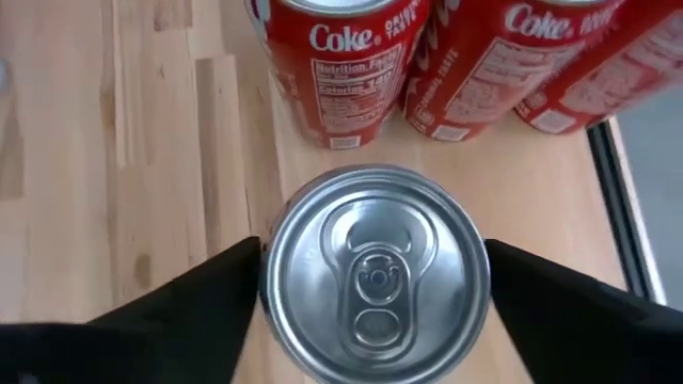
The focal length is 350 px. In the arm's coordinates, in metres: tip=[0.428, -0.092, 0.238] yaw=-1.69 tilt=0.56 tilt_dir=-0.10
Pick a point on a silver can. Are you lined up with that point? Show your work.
Silver can: pixel (372, 271)
Going straight down, the gripper lands at: (381, 251)
Error right in the image ~ -0.003 m
Error up in the image ~ -0.005 m
Image right, in the arm's axes = (cos(yaw), sin(yaw)) = (cos(-1.69), sin(-1.69)) = (-0.119, -0.993)
Image up, in the arm's axes = (-sin(yaw), cos(yaw)) = (0.993, -0.119)
Move = error right * image right + error up * image up = -0.003 * (-0.119, -0.993) + (-0.005) * (0.993, -0.119) = (-0.005, 0.004) m
New position = tip + move = (0.428, -0.092) + (-0.005, 0.004) = (0.423, -0.088) m
Length of the move = sqrt((-0.005)**2 + 0.004**2) = 0.006 m
Lined up (within 0.02 m)? 0.006 < 0.02, so yes
